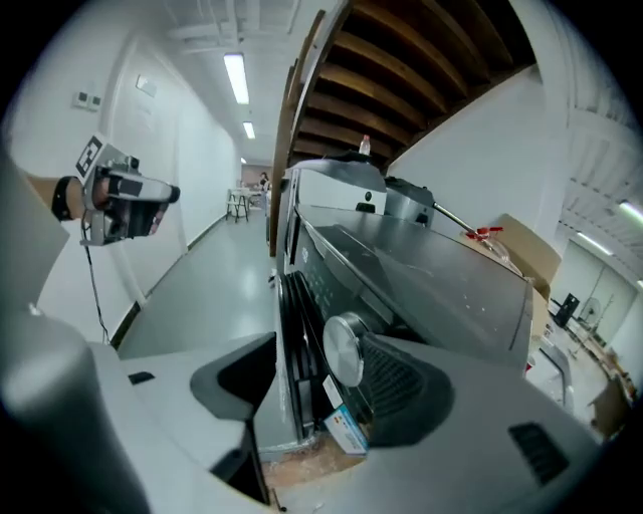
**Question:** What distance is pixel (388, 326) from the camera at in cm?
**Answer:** about 10 cm

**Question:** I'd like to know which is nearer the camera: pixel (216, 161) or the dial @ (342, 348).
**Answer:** the dial @ (342, 348)

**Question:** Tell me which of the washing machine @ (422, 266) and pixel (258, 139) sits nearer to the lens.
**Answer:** the washing machine @ (422, 266)

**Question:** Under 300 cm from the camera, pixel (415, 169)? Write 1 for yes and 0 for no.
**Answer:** 1

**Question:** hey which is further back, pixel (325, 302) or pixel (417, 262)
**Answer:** pixel (325, 302)

